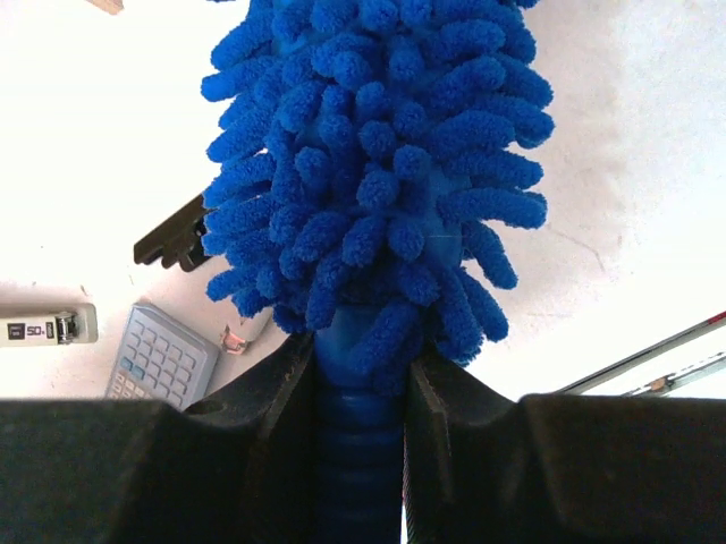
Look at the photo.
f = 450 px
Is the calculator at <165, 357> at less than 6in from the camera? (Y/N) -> N
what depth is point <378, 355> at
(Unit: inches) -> Somewhere near 4.1in.
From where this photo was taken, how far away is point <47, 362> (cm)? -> Approximately 39.5cm.
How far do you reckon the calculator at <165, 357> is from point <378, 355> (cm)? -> approx 26.7cm
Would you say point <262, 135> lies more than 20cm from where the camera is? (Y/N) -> N
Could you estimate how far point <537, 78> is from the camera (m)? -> About 0.112m from the camera.
